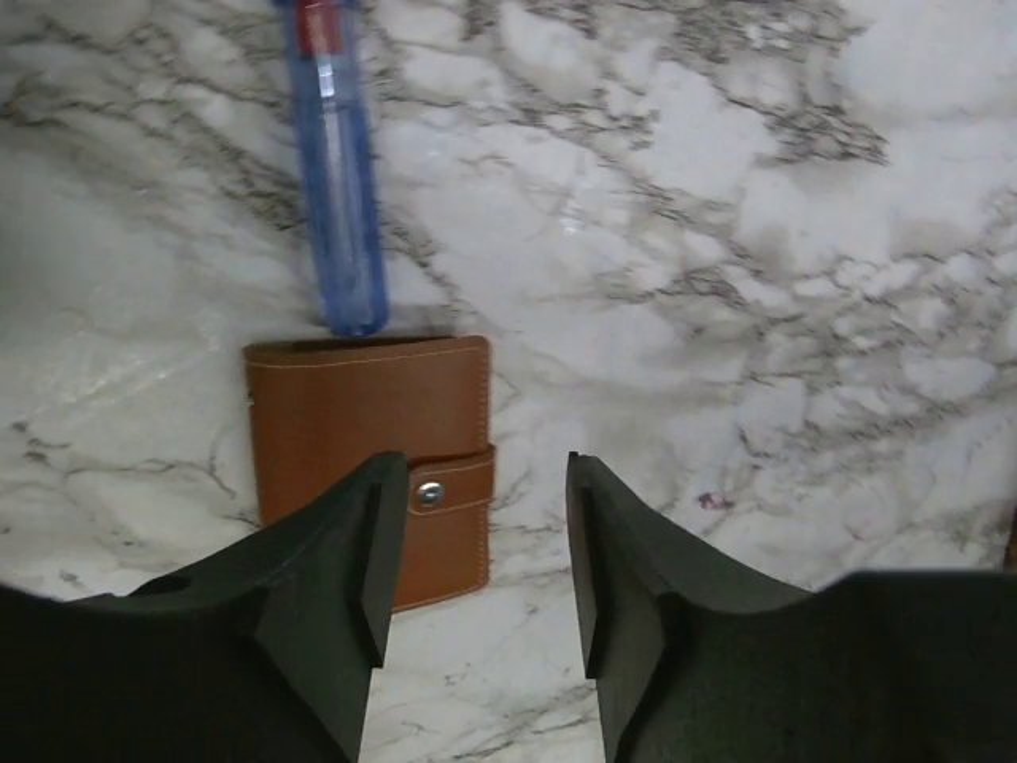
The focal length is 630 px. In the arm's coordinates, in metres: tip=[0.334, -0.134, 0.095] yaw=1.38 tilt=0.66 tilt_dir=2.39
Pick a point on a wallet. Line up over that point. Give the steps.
Wallet: at (334, 401)
Spot straight below the gripper: (419, 389)
Offset right in the picture ≈ -0.026 m
Offset up in the picture ≈ 0.000 m
Picture right, in the arm's axes = (cos(yaw), sin(yaw)) = (cos(1.38), sin(1.38)) = (0.190, 0.982)
Picture up, in the arm's axes = (-sin(yaw), cos(yaw)) = (-0.982, 0.190)
Move = offset right * picture right + offset up * picture up = -0.026 * (0.190, 0.982) + 0.000 * (-0.982, 0.190) = (-0.005, -0.026) m
Goal = tip + move = (0.334, -0.134) + (-0.005, -0.026) = (0.329, -0.160) m
Distance to move = sqrt((-0.005)^2 + (-0.026)^2) = 0.026 m
Lined up before the move (within 0.02 m)? 0.026 >= 0.02, so no
